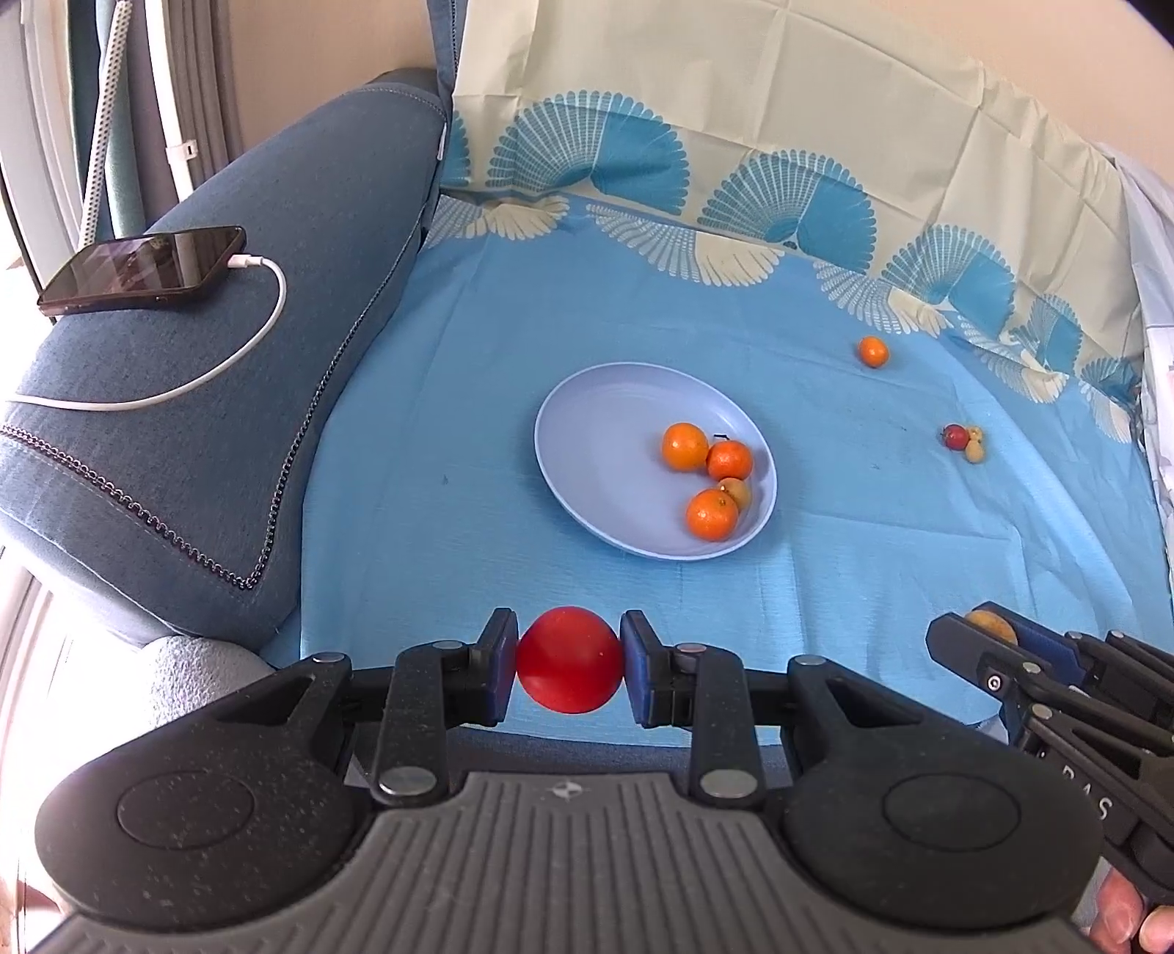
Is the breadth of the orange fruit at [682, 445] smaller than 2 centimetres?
No
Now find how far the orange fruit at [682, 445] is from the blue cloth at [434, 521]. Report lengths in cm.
About 19.4 centimetres
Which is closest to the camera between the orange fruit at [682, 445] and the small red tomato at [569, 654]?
The small red tomato
